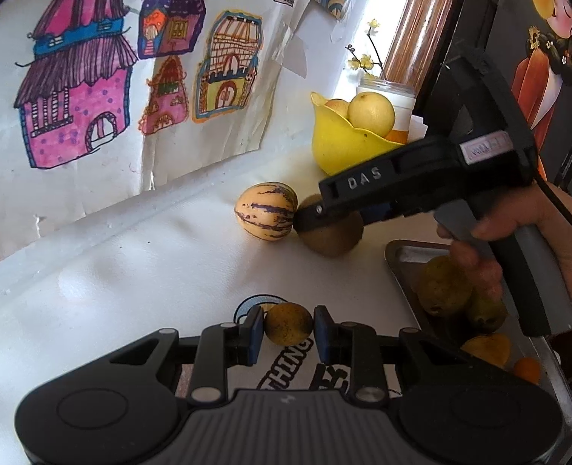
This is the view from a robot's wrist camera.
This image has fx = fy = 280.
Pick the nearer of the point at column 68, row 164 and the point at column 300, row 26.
The point at column 68, row 164

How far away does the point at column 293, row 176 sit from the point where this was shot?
36.3 centimetres

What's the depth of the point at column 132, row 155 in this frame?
16.9 centimetres

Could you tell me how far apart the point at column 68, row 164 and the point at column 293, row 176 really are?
27.6 centimetres

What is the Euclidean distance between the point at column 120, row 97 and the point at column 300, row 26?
24.2 centimetres

